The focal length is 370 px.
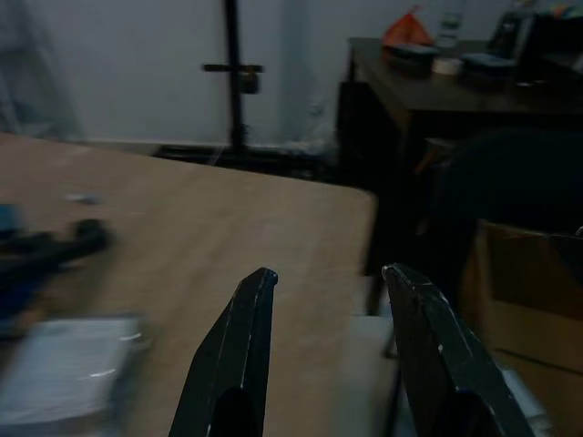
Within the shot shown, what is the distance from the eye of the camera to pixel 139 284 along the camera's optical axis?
0.35 m

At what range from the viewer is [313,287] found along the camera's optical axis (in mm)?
349

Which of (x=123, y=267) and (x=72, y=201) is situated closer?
(x=123, y=267)

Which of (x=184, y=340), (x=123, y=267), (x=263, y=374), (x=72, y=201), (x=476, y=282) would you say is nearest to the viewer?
(x=263, y=374)

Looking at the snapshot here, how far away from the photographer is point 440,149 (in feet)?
2.90

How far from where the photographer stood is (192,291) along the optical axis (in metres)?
0.35

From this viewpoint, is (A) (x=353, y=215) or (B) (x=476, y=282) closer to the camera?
(A) (x=353, y=215)

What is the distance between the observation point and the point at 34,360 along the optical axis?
0.26 m

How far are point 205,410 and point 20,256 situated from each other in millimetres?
347

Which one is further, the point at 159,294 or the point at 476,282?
the point at 476,282

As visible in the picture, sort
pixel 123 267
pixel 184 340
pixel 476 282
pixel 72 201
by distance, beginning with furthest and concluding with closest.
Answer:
pixel 476 282, pixel 72 201, pixel 123 267, pixel 184 340

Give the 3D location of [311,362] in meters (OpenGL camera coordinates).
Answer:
(0.012, -0.109, -0.282)

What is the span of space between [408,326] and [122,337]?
253 mm

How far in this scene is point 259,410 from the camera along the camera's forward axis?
0.07m

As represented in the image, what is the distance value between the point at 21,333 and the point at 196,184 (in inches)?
10.48

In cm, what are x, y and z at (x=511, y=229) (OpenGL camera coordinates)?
(38.6, -2.2, -67.2)

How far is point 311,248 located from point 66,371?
23.5 cm

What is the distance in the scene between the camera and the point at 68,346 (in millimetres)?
272

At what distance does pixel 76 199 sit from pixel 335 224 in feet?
1.08

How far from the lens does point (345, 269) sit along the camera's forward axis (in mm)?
368

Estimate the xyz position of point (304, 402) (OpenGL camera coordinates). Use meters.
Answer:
(0.006, -0.127, -0.258)

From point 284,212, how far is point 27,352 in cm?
27.6

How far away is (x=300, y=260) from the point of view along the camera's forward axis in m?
0.38
